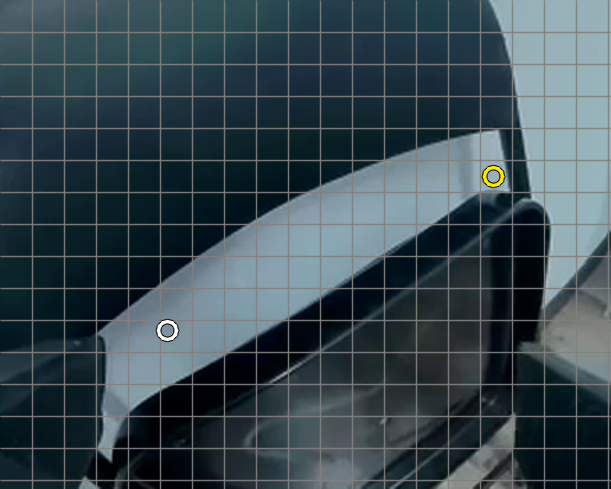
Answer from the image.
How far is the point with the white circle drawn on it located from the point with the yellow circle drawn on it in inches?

16

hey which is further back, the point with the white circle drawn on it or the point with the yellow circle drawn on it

point with the yellow circle drawn on it

